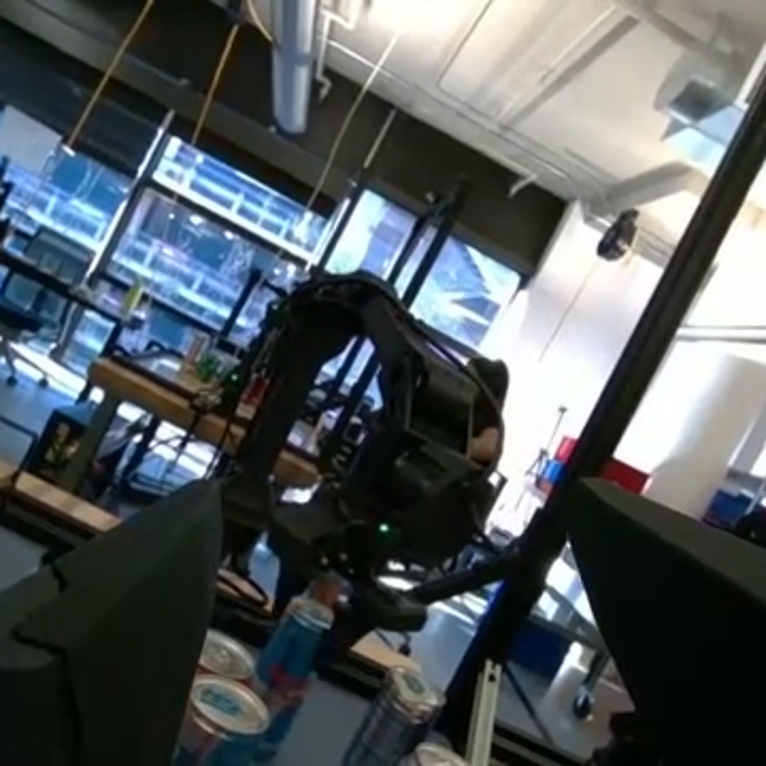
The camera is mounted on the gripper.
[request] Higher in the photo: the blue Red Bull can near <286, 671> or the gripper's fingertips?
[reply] The gripper's fingertips.
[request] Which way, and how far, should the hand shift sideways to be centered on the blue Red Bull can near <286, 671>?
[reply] Left 0.044 m.
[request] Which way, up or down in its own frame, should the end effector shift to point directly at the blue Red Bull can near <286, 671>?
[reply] Down.
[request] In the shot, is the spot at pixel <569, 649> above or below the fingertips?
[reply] Below.
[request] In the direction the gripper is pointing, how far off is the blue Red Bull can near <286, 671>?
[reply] 0.292 m.
